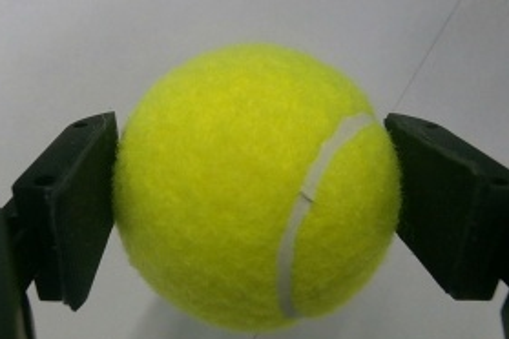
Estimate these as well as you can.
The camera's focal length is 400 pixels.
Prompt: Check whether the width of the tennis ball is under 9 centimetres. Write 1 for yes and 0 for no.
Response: 1

